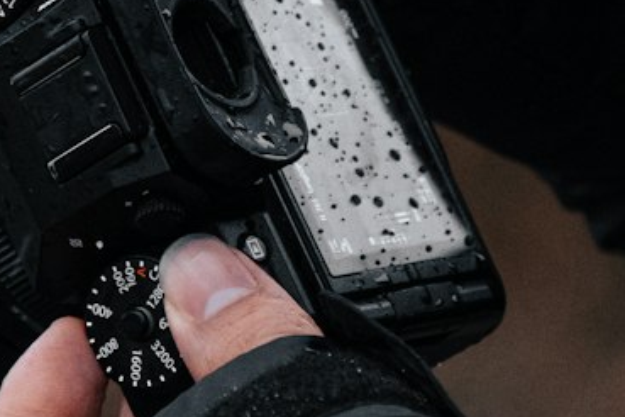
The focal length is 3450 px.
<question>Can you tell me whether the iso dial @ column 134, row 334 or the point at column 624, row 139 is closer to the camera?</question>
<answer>the iso dial @ column 134, row 334</answer>
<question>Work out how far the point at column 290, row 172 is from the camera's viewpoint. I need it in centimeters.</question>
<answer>about 53.1 centimeters</answer>
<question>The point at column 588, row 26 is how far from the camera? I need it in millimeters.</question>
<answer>about 607 millimeters</answer>
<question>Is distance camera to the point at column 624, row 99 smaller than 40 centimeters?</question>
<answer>no</answer>
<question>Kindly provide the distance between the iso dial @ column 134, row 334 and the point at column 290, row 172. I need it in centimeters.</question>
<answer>about 3.5 centimeters</answer>
